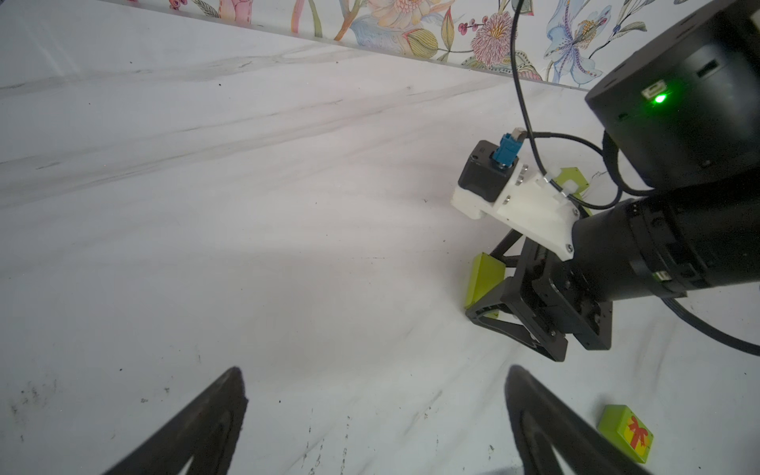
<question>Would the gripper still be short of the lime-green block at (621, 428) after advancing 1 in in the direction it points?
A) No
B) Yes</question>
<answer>B</answer>
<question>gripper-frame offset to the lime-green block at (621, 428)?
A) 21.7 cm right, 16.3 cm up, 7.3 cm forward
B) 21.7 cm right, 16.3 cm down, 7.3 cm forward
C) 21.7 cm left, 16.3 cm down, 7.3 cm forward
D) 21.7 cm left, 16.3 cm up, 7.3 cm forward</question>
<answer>B</answer>
